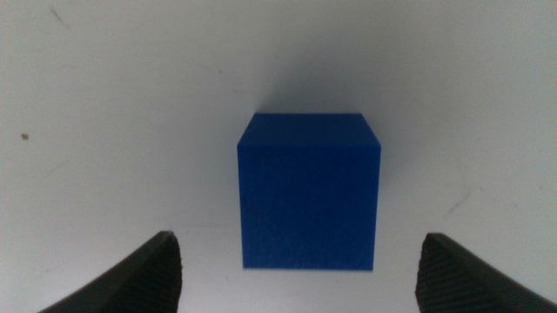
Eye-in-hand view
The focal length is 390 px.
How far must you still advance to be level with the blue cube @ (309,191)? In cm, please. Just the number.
2.5
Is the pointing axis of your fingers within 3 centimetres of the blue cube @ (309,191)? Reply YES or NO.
YES
